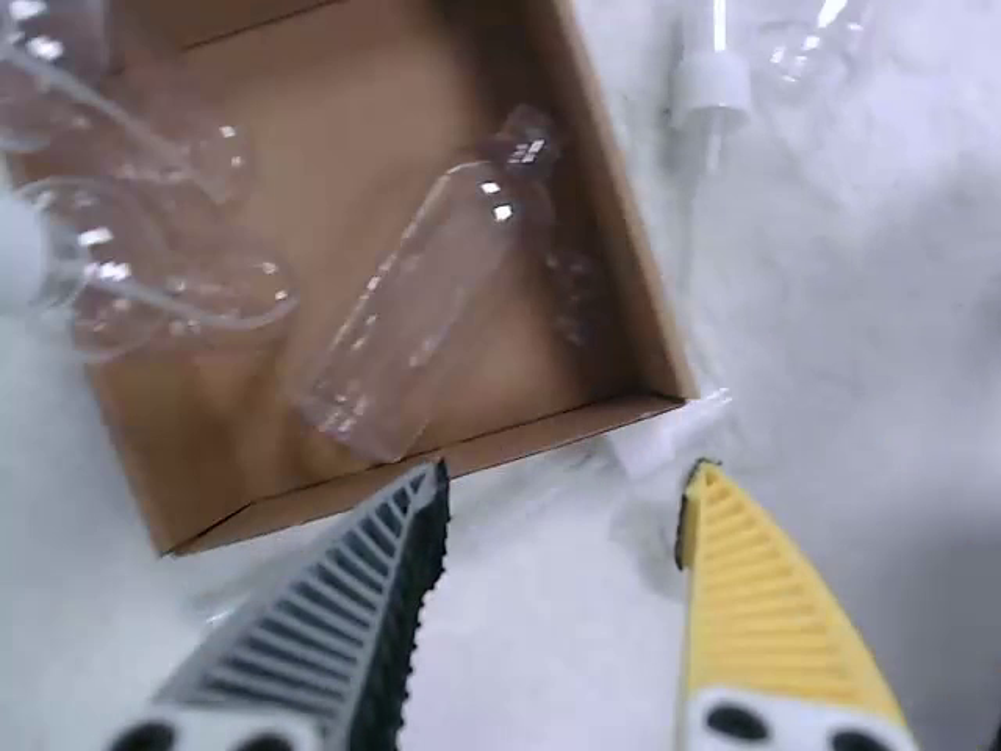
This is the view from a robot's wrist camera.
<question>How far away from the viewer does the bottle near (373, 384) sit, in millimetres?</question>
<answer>Roughly 229 mm</answer>
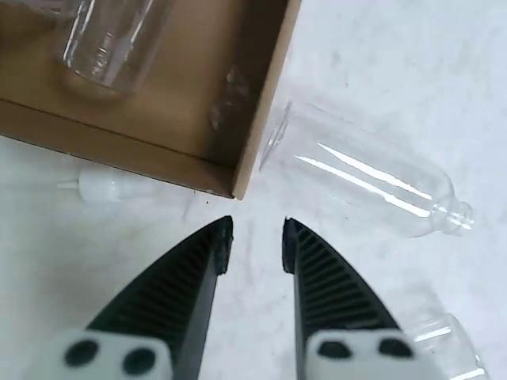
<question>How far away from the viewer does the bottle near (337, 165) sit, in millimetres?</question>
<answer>Roughly 204 mm</answer>
